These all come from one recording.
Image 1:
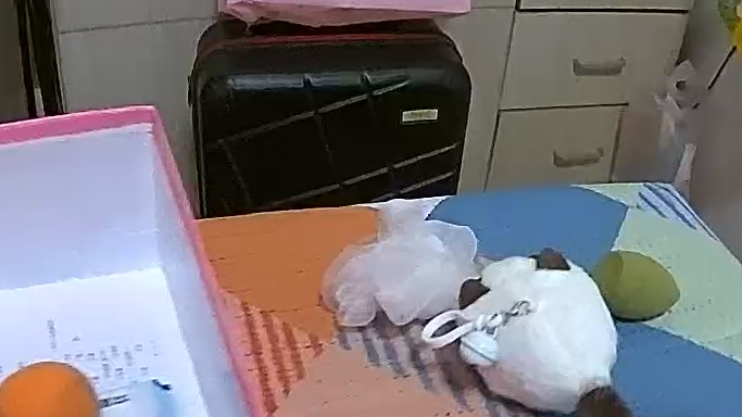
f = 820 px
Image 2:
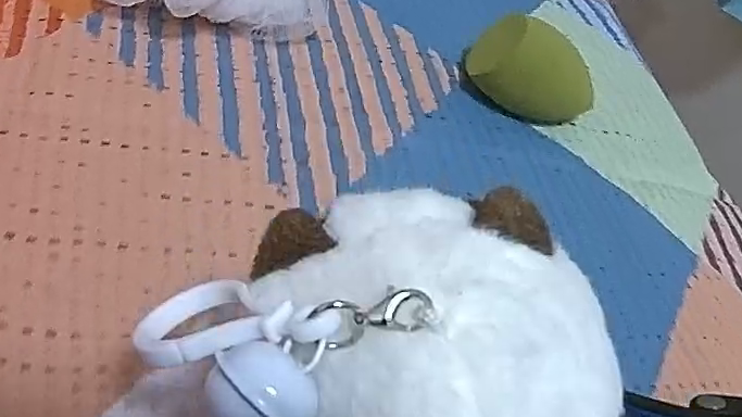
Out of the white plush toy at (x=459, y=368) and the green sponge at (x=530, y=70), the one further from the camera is the green sponge.
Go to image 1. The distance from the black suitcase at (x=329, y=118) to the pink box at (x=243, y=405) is 75.2 centimetres.
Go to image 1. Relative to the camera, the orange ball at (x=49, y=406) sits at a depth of 32.0 centimetres.
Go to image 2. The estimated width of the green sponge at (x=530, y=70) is 5.4 centimetres.
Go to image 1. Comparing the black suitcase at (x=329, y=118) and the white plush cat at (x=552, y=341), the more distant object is the black suitcase.
